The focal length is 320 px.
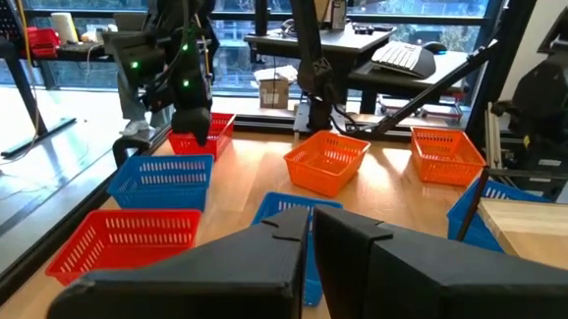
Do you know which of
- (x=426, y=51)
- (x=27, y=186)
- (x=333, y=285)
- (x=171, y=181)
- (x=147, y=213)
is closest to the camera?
(x=333, y=285)

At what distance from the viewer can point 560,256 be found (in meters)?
0.263

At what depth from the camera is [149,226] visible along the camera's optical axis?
1.461 feet

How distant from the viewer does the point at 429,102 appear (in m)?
0.770

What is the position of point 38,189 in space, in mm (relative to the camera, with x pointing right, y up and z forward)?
(-1613, -200, 2029)

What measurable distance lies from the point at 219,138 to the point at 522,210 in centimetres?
53.9

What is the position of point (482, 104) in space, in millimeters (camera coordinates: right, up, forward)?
(460, 127, 742)

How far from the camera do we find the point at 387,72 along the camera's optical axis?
111.7 cm

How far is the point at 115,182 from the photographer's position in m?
0.529

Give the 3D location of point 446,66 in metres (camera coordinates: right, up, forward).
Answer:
(0.629, 0.361, 1.246)

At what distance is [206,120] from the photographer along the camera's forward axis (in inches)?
21.68

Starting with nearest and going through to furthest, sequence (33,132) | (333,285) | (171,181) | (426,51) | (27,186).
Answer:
(333,285), (171,181), (426,51), (27,186), (33,132)

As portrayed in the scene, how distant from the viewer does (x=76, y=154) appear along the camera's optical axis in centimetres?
249.4

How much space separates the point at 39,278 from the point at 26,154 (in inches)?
105.59

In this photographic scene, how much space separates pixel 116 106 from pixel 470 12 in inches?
148.01

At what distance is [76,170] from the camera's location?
2.275 meters

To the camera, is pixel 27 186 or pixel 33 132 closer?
pixel 27 186

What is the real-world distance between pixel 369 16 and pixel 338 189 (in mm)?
3220

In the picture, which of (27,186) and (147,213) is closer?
(147,213)

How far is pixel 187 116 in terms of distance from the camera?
1.799 ft

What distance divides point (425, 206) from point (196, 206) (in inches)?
15.94

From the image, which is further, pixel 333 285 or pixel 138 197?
pixel 138 197

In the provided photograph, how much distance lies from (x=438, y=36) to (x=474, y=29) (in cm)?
35.3
